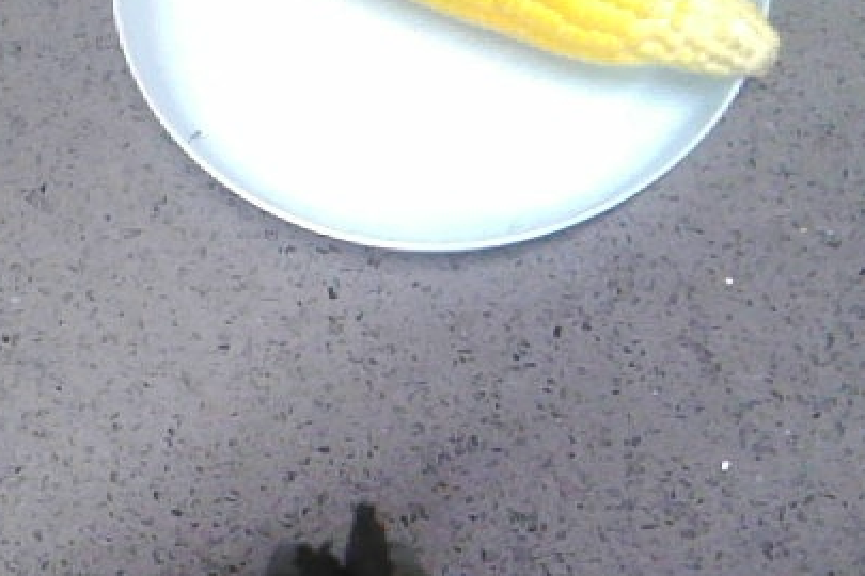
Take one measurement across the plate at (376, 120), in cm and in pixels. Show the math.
Actual size ≈ 15.0 cm
Edge pixels: (119, 24), (637, 191)
Size in the image = √((637 − 119)² + (191 − 24)²) = 544 px
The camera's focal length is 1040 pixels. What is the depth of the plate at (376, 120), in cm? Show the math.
Depth = focal length × actual size ÷ size in the image = 1040 × 15.0 ÷ 544 = 28.7 cm
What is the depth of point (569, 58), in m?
0.301
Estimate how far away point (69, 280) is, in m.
0.294
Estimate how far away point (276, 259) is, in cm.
29.2
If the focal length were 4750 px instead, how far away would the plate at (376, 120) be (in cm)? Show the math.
Depth = focal length × actual size ÷ size in the image = 4750 × 15.0 ÷ 544 = 131.0 cm
